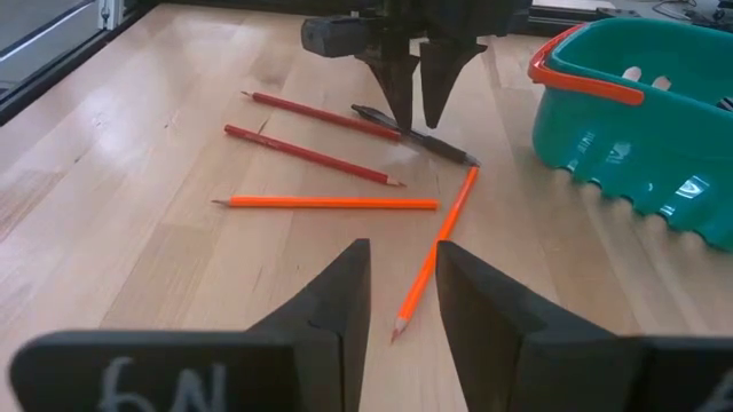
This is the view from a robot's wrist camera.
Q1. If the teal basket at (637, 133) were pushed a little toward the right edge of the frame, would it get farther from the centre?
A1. Yes.

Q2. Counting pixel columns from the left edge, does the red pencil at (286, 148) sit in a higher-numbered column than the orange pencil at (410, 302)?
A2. No.

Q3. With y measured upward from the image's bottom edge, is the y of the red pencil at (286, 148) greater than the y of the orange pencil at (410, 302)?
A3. Yes.

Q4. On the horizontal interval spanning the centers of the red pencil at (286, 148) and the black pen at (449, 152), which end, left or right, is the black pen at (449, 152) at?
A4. Right.

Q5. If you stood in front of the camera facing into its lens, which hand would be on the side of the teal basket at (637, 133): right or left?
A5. Left.

